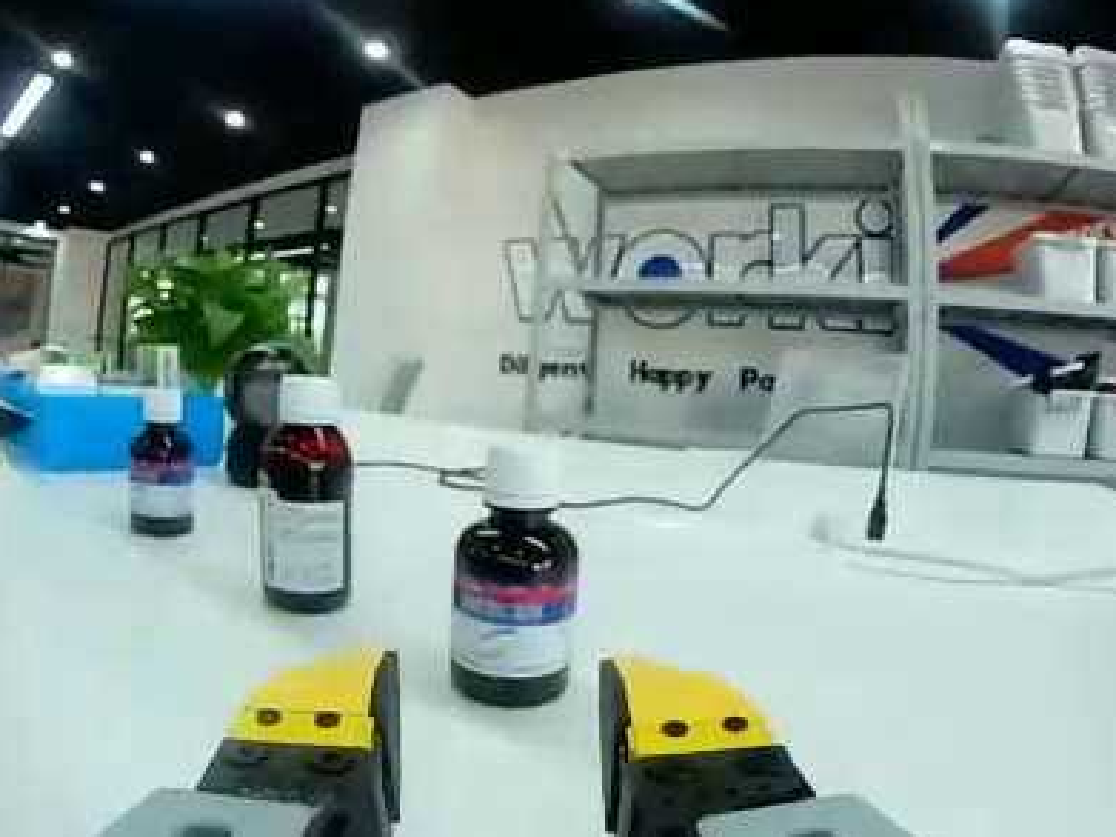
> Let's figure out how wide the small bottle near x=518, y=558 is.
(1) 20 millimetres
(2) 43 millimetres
(2) 43 millimetres
